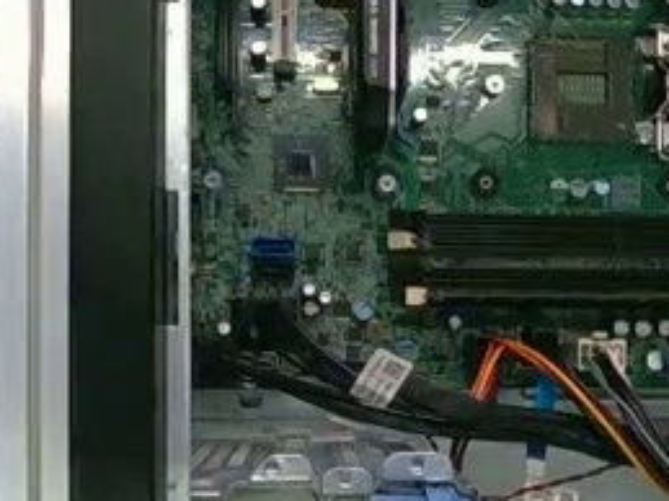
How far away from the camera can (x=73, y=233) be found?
23.8cm

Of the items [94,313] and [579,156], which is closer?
[94,313]

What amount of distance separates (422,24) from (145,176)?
0.654 feet

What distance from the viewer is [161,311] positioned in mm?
240

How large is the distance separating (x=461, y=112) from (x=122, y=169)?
196 mm

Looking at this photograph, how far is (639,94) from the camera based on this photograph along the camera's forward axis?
409 millimetres

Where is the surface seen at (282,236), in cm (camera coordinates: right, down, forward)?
(-1.9, -0.5, 39.6)

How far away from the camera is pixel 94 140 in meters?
0.241

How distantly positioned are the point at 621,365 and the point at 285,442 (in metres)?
0.131

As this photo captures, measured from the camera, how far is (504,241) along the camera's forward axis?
39.5cm

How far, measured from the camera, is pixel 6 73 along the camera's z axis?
16.55 inches

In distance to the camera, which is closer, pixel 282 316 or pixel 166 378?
pixel 166 378

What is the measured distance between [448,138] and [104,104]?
191mm

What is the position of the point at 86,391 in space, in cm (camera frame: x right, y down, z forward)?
(-5.6, 3.2, 23.5)

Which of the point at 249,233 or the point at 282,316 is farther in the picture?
the point at 249,233

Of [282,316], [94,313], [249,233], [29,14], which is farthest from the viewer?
[29,14]

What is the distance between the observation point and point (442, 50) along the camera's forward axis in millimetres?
409

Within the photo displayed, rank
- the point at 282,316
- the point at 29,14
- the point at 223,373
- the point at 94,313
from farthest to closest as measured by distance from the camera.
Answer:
the point at 29,14
the point at 223,373
the point at 282,316
the point at 94,313

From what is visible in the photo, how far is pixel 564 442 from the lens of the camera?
1.132ft

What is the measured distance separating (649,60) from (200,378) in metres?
0.216

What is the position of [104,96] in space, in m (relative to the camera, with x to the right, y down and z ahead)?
(-0.052, -0.035, 0.242)

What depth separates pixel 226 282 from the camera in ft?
1.288
